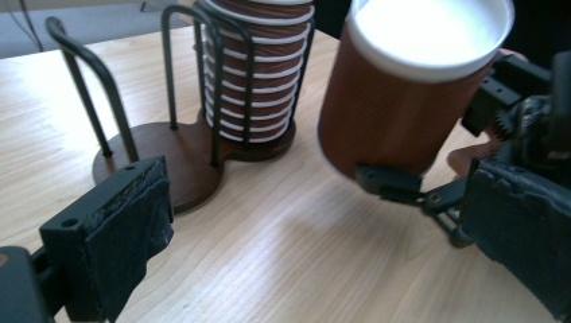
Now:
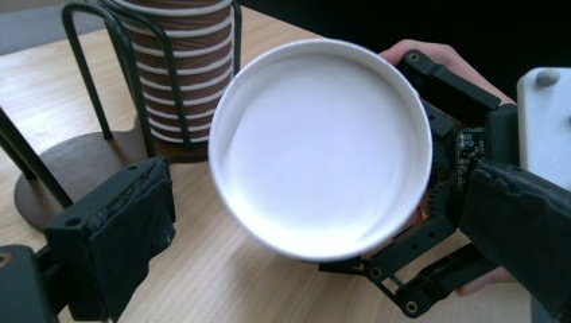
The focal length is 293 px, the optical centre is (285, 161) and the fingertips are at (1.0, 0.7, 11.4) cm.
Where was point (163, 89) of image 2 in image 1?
[237, 89]
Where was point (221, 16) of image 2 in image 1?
[300, 29]
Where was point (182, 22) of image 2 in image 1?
[267, 30]
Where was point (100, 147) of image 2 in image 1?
[164, 136]
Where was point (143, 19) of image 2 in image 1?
[235, 24]
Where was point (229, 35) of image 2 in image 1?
[302, 48]
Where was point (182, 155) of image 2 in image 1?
[239, 153]
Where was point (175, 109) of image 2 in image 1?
[243, 109]
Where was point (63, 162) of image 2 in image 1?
[133, 145]
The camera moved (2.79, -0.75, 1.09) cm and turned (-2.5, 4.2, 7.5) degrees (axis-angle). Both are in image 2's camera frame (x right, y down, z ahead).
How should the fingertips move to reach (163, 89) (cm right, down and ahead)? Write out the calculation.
Same point in image 1: (237, 89)
Lens distortion: small
With the camera's turn undone = (237, 89) rotated by (2.5, -4.2, -7.5) degrees = (204, 83)
Disparity in x = 204 - 163 = 41 px
Pixels from centre = 204 - 285 = -81 px
Depth = (focal length * move right - pixels from centre * move ahead) / disparity = (293 * 2.79 - (-81) * 1.09) / 41 = (817.47 - (-88.29)) / 41 = 905.76 / 41 = 22.1 cm
Right of the camera = (x - centre x) * depth / focal length = (163 - 285) * 22.1 / 293 = -9.2 cm
Down from the camera = (y - centre y) * depth / focal length = (89 - 161) * 22.1 / 293 = -5.4 cm
From the fingertips = (right, down, depth) - fingertips = (-9.2, -5.4, 22.1) - (1.0, 0.7, 11.4) = (-10.2, -6.1, 10.7) cm
Between the fingers? no
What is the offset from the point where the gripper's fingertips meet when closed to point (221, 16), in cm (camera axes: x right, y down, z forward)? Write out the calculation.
Same point in image 1: (300, 29)
Lens distortion: small
With the camera's turn undone = (300, 29) rotated by (2.5, -4.2, -7.5) degrees = (260, 14)
Disparity in x = 260 - 221 = 39 px
Pixels from centre = 260 - 285 = -25 px
Depth = (focal length * move right - pixels from centre * move ahead) / disparity = (293 * 2.79 - (-25) * 1.09) / 39 = (817.47 - (-27.25)) / 39 = 844.72 / 39 = 21.7 cm
Right of the camera = (x - centre x) * depth / focal length = (221 - 285) * 21.7 / 293 = -4.7 cm
Down from the camera = (y - centre y) * depth / focal length = (16 - 161) * 21.7 / 293 = -10.7 cm
From the fingertips = (right, down, depth) - fingertips = (-4.7, -10.7, 21.7) - (1.0, 0.7, 11.4) = (-5.7, -11.4, 10.3) cm
Between the fingers? no
